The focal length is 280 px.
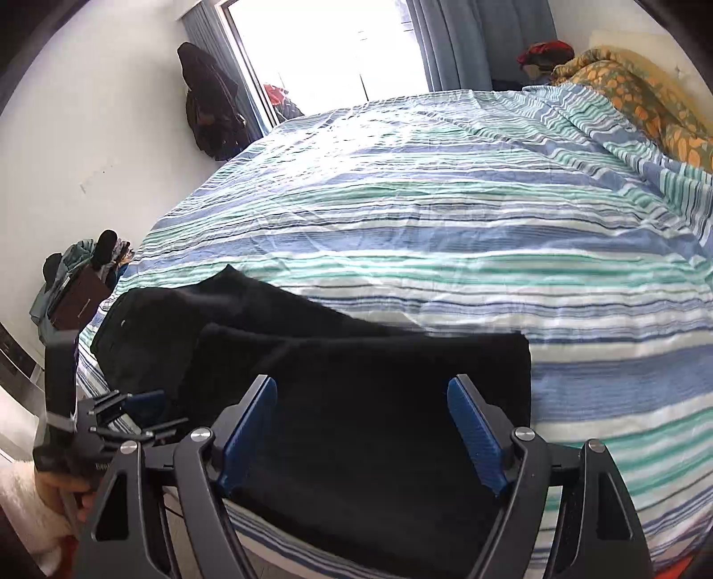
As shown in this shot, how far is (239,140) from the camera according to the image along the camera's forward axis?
6.698ft

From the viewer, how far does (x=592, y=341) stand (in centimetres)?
17.0

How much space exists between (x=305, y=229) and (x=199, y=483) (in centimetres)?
41.7

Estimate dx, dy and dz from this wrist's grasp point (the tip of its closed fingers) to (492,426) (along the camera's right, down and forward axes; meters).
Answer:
(0.044, 0.004, -0.050)

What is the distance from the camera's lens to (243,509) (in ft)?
0.518

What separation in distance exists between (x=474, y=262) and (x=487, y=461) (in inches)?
9.71

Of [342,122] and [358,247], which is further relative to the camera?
[342,122]

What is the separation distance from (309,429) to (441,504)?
111mm

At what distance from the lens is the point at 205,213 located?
67.5 centimetres

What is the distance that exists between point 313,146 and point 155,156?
6.008 feet

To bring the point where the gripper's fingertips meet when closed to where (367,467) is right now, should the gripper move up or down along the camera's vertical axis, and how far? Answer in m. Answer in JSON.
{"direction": "down", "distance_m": 0.072}

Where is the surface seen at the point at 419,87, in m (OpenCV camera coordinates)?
(0.503, -1.878, 1.763)

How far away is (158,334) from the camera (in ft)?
0.997

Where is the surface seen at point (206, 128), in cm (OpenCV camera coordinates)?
(-139.8, -163.1, 181.8)

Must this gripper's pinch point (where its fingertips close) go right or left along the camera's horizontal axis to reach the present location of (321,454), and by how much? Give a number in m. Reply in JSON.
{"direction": "left", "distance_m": 0.029}

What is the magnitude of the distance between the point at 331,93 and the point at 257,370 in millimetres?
3085

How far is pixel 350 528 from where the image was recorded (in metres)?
0.133

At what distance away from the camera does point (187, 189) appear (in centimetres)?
194.9

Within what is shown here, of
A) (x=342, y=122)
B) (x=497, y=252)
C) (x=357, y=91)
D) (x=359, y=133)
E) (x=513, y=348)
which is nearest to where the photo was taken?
(x=513, y=348)

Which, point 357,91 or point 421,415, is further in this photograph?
point 357,91

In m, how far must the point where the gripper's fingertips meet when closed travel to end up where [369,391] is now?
0.072

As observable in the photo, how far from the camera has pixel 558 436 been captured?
140 mm

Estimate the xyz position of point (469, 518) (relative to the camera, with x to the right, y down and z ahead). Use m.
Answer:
(0.065, 0.127, 0.118)

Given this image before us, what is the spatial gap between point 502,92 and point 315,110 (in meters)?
2.385

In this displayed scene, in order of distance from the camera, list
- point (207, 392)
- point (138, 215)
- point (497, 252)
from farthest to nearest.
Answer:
point (138, 215) → point (497, 252) → point (207, 392)

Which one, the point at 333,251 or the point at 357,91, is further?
the point at 357,91

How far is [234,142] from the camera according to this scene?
203.7 centimetres
